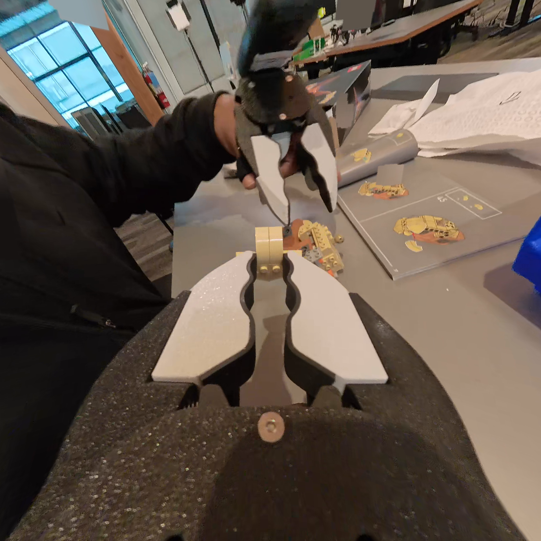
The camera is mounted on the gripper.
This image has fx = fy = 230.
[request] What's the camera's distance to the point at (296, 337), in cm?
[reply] About 7.5 cm from the camera.
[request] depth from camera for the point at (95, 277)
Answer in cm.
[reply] 24.6 cm or so.
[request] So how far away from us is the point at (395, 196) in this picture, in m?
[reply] Estimated at 0.288 m.
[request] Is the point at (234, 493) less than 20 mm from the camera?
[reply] No.
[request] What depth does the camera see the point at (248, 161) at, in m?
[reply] Looks like 0.225 m.
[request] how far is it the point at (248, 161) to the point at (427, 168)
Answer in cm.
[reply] About 24.9 cm apart.
